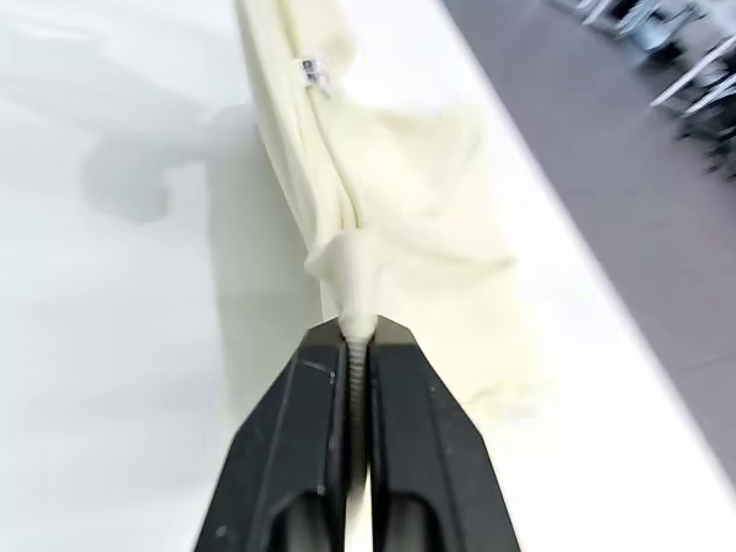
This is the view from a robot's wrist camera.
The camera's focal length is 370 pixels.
Operator: For this image, determine the depth of point x=232, y=379.
(a) 19.0 centimetres
(b) 28.1 centimetres
Robot: (a) 19.0 centimetres
Operator: Which is nearest the camera out of point x=360, y=247 and point x=665, y=416?
(a) point x=360, y=247
(b) point x=665, y=416
Robot: (a) point x=360, y=247
Operator: Determine the distance from point x=665, y=416 to point x=232, y=379.
(a) 33.2 centimetres
(b) 16.8 centimetres
Robot: (a) 33.2 centimetres
Operator: Is distance camera to point x=233, y=330 smaller than 49 centimetres?
(a) No
(b) Yes
Robot: (b) Yes
Operator: Camera-to-point x=426, y=366 range?
(a) 3.2 centimetres
(b) 1.5 centimetres
(c) 6.9 centimetres
Robot: (c) 6.9 centimetres
Operator: Can you tell if point x=352, y=342 is more than 5 centimetres away from the camera?
(a) Yes
(b) No
Robot: (a) Yes
